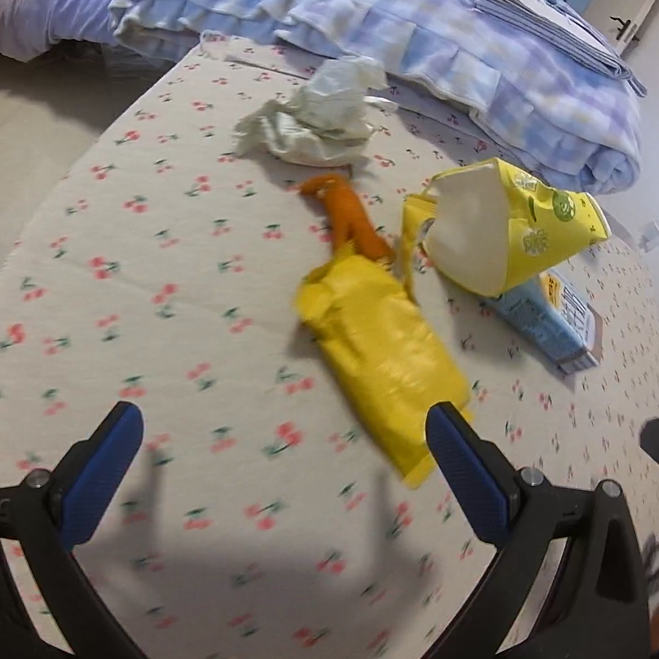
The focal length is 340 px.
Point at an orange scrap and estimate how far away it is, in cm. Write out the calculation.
Location: (348, 216)
Endpoints: (329, 234), (366, 210)
Apparent span = sqrt((366 - 329)^2 + (234 - 210)^2) = 44 px
Real span ≈ 2.5 cm
Depth = focal length * real span / apparent span = 340 * 2.5 / 44 = 19.3 cm
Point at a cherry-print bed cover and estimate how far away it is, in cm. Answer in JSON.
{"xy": [188, 294], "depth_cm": 16.8}
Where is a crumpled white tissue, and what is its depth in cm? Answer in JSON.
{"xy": [320, 112], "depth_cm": 18.5}
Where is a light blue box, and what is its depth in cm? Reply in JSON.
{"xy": [545, 322], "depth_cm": 17.8}
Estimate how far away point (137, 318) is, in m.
0.158
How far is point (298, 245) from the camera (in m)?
0.193
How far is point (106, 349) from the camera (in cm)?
14.8
